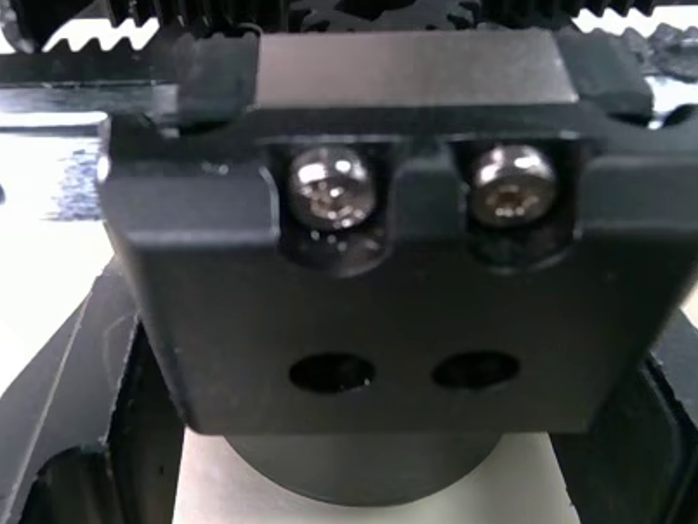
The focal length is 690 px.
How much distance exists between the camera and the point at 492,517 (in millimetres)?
89

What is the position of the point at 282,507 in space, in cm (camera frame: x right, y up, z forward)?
(-0.9, -3.2, 9.0)

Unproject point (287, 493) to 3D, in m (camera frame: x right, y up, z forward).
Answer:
(-0.008, -0.030, 0.091)

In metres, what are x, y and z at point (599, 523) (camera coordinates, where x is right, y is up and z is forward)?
(0.026, -0.027, 0.076)

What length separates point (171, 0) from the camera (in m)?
0.065

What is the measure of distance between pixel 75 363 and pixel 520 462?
0.194 feet

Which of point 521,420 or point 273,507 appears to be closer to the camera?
point 521,420

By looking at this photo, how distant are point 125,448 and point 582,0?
0.204ft

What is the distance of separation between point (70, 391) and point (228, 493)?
1.44 inches

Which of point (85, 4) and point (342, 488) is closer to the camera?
point (85, 4)

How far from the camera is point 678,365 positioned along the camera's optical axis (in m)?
0.068

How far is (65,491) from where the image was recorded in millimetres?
58

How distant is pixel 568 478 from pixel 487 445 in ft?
0.042

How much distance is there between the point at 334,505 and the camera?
0.297 ft

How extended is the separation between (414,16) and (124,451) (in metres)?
0.046

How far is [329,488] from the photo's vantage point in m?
0.088

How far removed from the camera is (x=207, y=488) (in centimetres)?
9.2

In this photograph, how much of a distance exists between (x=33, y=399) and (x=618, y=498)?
5.8 cm

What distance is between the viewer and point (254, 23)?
67 mm

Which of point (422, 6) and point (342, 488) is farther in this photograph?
point (342, 488)

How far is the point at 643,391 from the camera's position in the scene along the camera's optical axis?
6.7 centimetres
